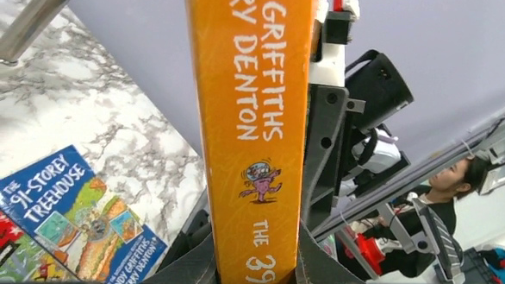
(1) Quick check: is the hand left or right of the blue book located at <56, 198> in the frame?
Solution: Right.
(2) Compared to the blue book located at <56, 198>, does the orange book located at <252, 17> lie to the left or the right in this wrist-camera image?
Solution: Right.
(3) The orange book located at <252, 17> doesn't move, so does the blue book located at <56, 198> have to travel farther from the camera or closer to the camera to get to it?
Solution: Closer.
